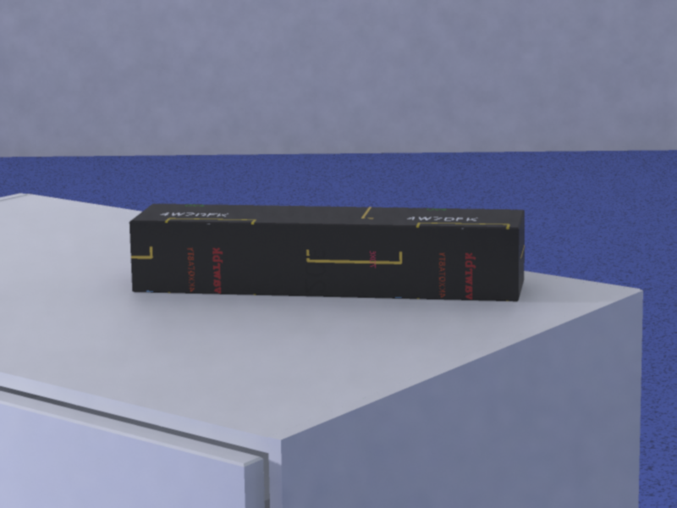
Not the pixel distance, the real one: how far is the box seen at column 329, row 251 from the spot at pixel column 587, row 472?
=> approximately 0.174 m
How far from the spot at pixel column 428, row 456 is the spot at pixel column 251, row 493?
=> approximately 0.110 m
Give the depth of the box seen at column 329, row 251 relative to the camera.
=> approximately 0.951 m
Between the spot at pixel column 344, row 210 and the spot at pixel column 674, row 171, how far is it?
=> approximately 3.497 m
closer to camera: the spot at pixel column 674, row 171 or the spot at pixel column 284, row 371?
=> the spot at pixel column 284, row 371
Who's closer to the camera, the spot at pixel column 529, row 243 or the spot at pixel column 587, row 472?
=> the spot at pixel column 587, row 472
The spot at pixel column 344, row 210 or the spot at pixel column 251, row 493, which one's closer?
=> the spot at pixel column 251, row 493
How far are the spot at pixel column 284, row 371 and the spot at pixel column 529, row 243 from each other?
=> approximately 2.850 m
